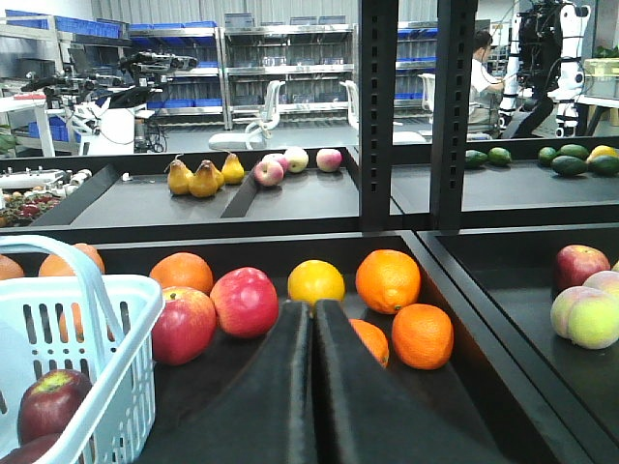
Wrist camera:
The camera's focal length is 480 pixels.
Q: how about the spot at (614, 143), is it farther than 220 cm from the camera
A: No.
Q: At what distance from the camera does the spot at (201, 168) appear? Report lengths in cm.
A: ~130 cm.
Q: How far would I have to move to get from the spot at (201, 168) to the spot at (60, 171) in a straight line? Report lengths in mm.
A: ~492 mm.
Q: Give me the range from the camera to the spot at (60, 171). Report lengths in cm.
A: ~147 cm.
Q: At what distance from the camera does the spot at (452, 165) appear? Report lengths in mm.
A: ~801 mm.
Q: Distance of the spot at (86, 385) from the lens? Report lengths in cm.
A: ~45 cm.
